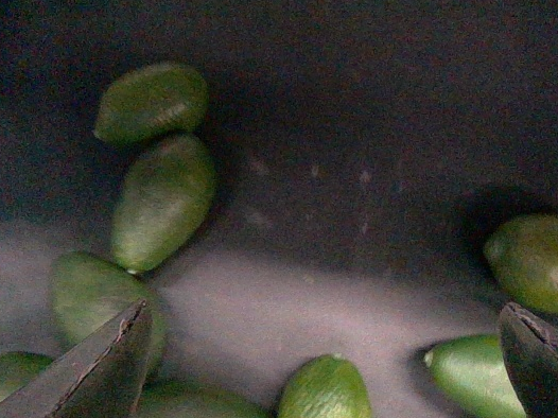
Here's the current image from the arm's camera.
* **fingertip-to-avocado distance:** 15.6 centimetres
